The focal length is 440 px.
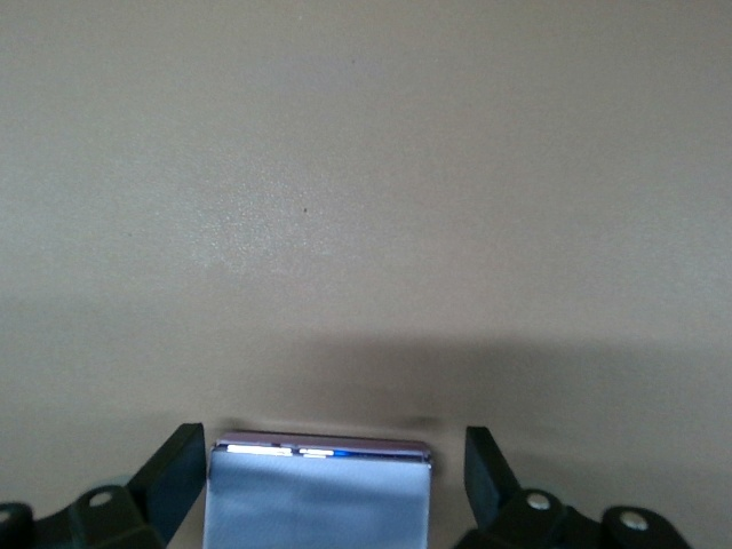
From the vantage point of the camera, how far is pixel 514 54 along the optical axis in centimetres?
16.6

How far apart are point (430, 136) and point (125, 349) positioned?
0.141 metres

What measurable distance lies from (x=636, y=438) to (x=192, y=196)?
7.36 inches

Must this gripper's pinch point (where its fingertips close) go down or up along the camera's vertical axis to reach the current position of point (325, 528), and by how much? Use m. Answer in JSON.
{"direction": "down", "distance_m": 0.024}

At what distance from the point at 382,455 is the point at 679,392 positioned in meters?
0.110

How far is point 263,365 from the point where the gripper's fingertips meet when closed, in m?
0.039

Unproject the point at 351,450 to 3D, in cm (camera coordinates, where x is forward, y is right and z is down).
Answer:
(15.0, -0.6, 5.9)

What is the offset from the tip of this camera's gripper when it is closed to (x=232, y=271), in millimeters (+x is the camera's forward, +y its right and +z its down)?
(3, -41, -62)

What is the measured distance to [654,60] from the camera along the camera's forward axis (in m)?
0.164

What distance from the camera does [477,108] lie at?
0.166 m

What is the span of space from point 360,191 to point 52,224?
0.121 meters

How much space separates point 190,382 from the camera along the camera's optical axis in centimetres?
16.5

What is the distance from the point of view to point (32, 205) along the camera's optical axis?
0.562 ft

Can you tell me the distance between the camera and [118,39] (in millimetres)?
173

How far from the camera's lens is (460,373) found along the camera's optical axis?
0.162 meters

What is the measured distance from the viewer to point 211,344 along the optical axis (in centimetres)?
16.6

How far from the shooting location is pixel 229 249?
16.7 centimetres

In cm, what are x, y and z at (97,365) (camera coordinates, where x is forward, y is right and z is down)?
(16.7, -10.3, 3.4)

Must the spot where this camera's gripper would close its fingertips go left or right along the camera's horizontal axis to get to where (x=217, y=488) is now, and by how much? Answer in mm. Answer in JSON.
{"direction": "left", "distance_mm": 39}

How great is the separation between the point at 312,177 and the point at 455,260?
0.062 metres

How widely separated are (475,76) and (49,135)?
0.167m

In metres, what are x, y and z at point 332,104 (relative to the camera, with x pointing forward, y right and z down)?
(0.168, -0.014, -0.065)
